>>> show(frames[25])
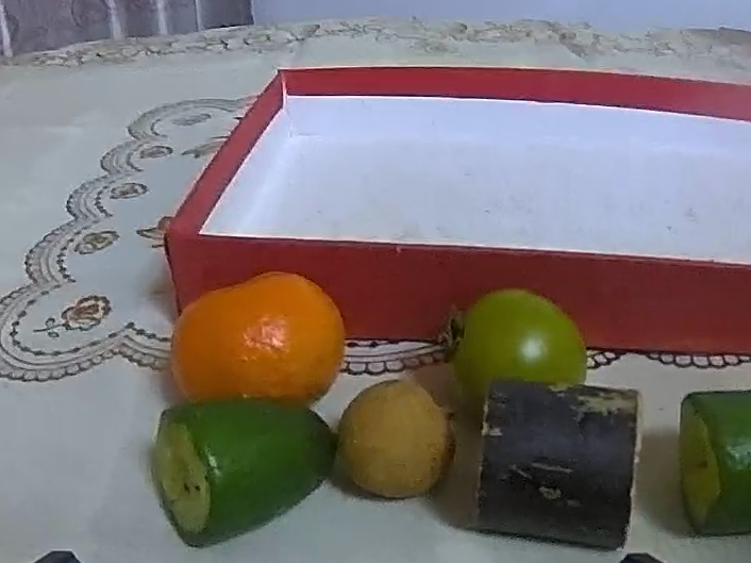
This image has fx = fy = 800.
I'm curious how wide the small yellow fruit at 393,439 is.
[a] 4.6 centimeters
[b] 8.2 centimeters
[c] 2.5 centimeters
c
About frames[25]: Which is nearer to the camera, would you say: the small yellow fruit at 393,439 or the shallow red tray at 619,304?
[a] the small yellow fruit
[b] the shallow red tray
a
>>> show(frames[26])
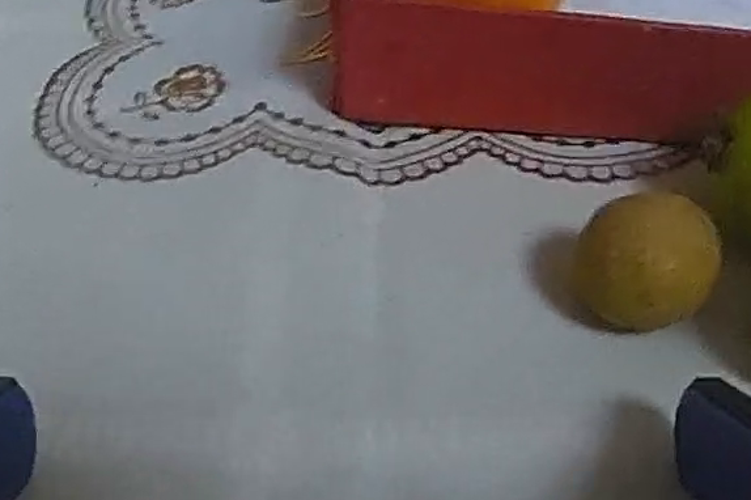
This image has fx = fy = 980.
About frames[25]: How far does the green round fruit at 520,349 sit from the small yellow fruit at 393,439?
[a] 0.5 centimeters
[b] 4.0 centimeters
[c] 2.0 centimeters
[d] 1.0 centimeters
b
